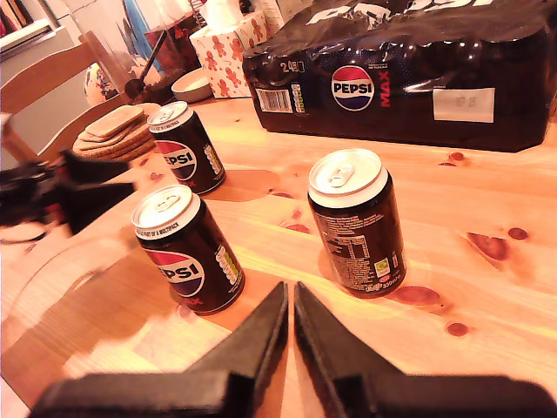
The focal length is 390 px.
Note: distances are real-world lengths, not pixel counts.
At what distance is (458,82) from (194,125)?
0.988 ft

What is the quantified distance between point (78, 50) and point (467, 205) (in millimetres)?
858

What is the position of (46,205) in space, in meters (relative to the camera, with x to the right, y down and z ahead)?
(-0.231, -0.005, 0.384)

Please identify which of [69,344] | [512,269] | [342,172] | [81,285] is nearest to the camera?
[342,172]

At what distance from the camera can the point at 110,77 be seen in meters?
0.873

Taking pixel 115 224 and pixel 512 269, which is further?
pixel 115 224

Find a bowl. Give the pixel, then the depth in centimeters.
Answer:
(191, 85), 84.8 centimeters

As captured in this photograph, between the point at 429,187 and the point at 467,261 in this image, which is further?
the point at 429,187

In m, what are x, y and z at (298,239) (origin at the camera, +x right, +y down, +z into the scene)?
(0.014, 0.029, 0.416)

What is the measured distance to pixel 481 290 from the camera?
0.307 meters

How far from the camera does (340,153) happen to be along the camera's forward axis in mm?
303

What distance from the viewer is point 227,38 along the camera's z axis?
67.8cm

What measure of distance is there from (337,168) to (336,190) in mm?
24

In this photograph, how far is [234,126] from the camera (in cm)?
67.7

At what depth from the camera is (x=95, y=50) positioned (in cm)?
87.2

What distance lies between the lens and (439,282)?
32.4cm

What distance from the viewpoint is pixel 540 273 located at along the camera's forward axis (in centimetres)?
30.2

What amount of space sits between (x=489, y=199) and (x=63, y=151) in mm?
481
